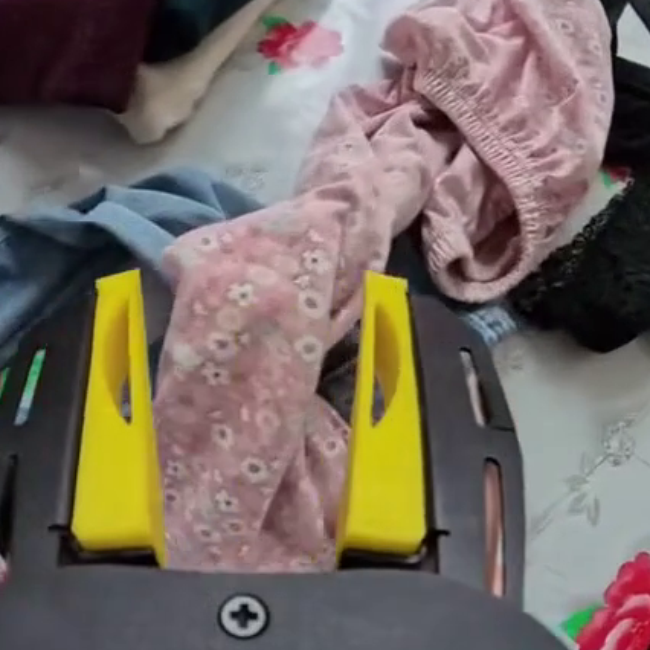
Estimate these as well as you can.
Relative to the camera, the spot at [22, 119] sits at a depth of 39.8 centimetres.
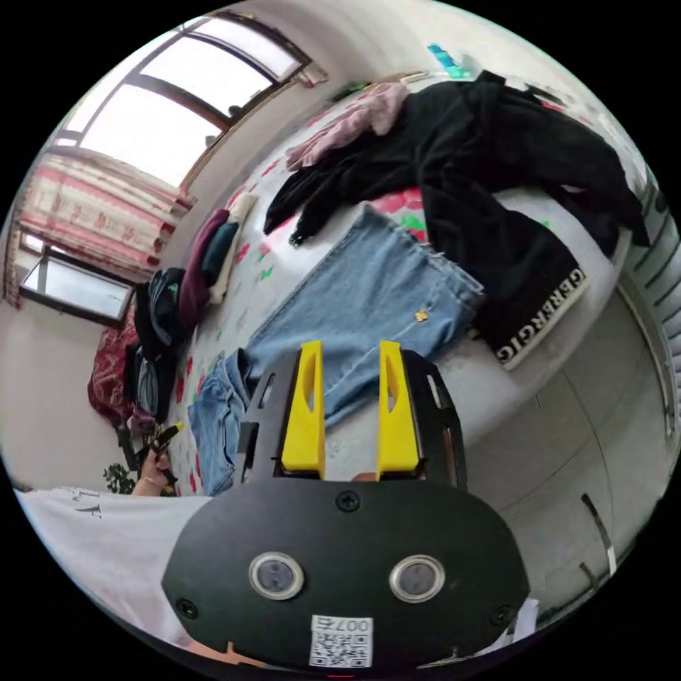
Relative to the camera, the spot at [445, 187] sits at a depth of 22.4 centimetres.
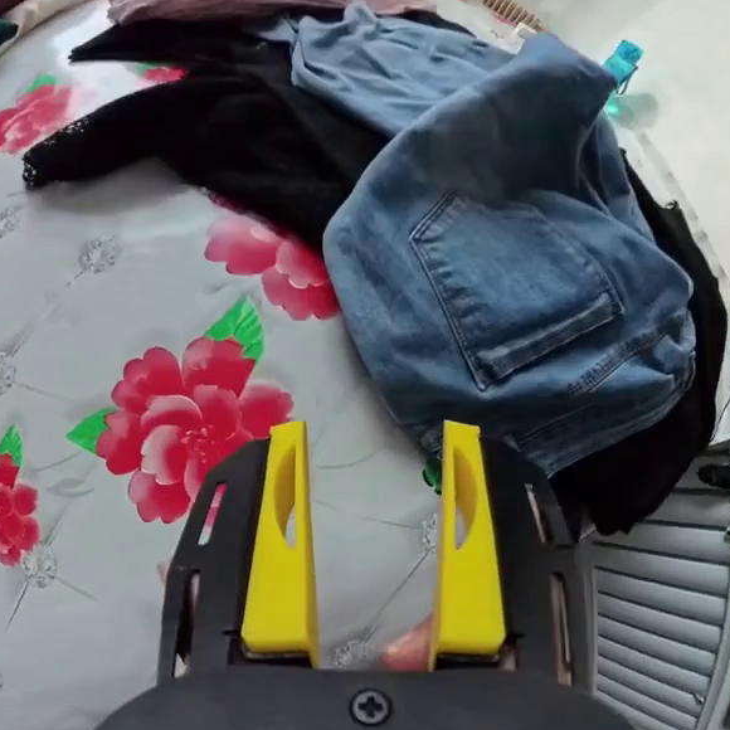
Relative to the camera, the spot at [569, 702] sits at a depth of 3.3 centimetres.
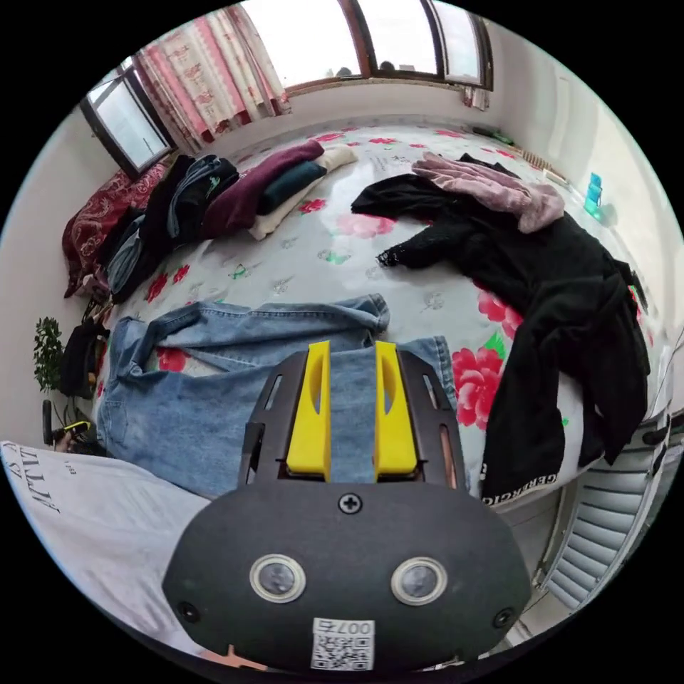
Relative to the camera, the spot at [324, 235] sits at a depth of 49.0 centimetres.
